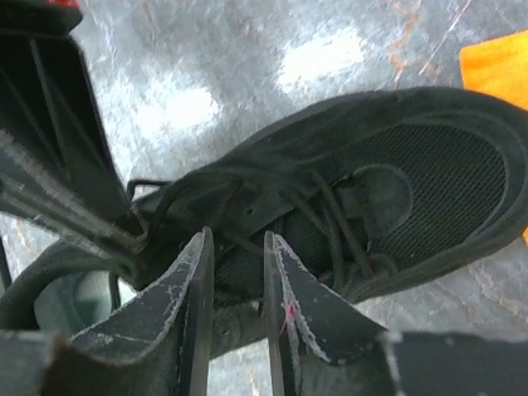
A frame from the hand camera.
From the fingertips, how far forward (along the gripper axis) is the shoe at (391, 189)?
A) 2.1cm
B) 4.3cm
B
Check: the shoe lies to the left of the end effector?
A) Yes
B) No
B
